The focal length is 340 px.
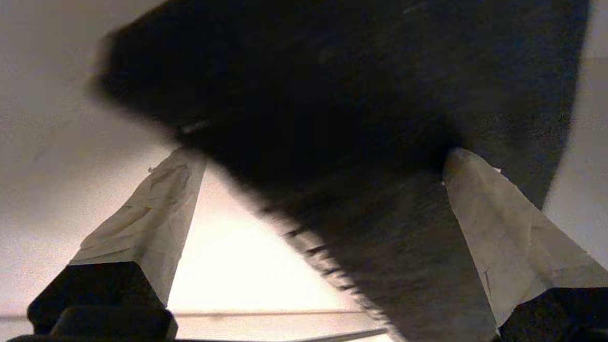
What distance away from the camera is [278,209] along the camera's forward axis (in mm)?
179

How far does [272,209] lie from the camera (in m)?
0.179

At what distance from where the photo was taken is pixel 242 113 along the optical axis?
19.7cm

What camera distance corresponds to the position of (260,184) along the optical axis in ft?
0.563

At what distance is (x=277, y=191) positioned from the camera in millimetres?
174

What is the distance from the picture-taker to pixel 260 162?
16.5cm

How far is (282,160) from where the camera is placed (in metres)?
0.166

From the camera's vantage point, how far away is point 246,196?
17.5 cm

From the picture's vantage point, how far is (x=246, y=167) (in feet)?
0.543
